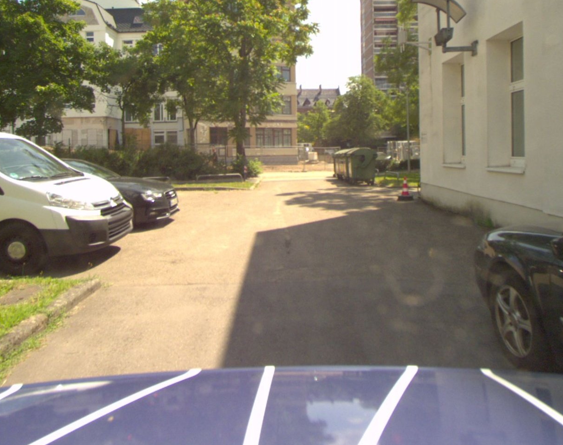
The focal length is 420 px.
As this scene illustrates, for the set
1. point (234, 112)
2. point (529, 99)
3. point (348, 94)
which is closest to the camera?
point (529, 99)

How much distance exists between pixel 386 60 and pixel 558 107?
17.3 m

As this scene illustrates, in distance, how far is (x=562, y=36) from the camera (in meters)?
5.02

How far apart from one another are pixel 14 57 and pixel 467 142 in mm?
21820

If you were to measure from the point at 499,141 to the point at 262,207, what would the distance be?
19.5ft

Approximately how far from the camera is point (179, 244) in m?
7.40

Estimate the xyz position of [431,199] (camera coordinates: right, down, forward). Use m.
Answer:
(3.63, -0.61, 10.37)

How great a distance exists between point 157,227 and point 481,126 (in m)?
6.24

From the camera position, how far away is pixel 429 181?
10.4 m

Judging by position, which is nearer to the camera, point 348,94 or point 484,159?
point 484,159

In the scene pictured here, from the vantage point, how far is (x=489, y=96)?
7180 mm

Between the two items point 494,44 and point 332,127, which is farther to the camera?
point 332,127

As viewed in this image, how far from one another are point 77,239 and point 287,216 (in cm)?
543

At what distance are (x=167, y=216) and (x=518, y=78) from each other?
688cm

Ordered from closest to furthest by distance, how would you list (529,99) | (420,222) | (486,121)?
(529,99) < (486,121) < (420,222)

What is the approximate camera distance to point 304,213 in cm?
1013

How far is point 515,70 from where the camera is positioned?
702 cm

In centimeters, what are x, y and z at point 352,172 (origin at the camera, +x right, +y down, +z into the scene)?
(270, -199, 1616)

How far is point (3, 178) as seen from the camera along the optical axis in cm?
520

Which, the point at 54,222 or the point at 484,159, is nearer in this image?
the point at 54,222

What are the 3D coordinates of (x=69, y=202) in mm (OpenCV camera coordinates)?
(-2759, -275, 5406)

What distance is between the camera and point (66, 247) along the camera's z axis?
5.07 metres

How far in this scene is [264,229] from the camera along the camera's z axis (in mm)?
8412
